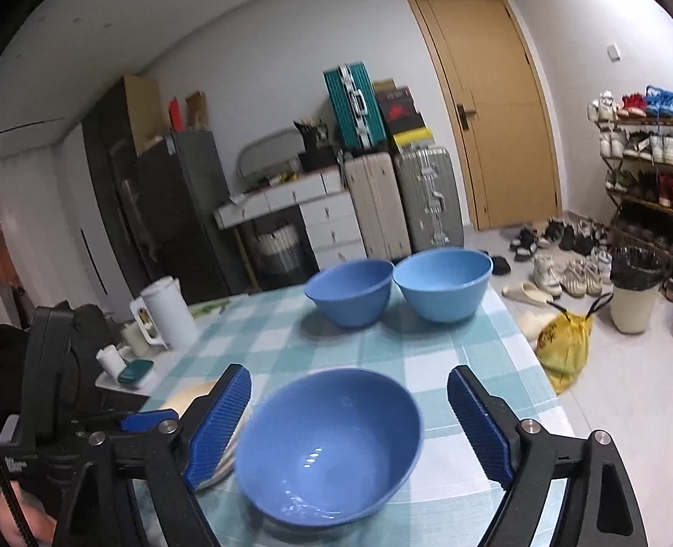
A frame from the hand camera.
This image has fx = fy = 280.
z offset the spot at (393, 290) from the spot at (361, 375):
33 centimeters.
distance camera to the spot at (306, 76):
185 centimeters.
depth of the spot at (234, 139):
212 centimeters.
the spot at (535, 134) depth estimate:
171 centimeters.
